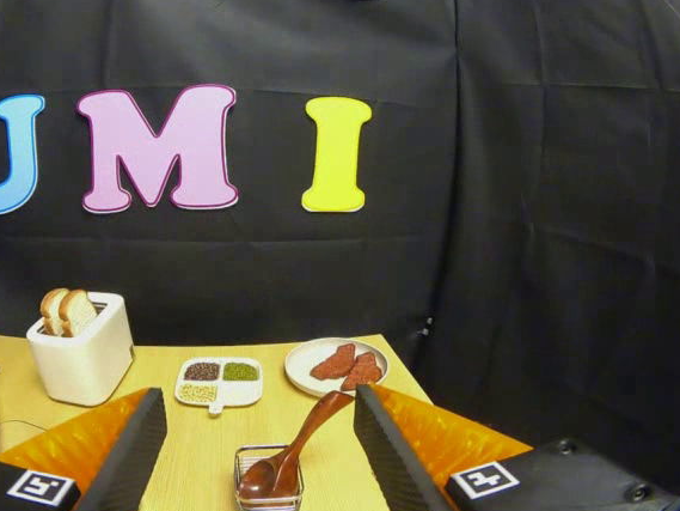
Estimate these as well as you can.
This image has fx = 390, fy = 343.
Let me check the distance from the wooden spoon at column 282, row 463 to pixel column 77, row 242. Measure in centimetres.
Around 70.5 cm

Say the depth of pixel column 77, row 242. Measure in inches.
Around 28.3 in

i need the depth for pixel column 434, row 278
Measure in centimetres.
Around 108.2 cm

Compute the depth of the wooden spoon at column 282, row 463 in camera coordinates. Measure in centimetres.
Around 38.2 cm

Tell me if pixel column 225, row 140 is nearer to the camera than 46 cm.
No

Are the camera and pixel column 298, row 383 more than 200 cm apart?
No

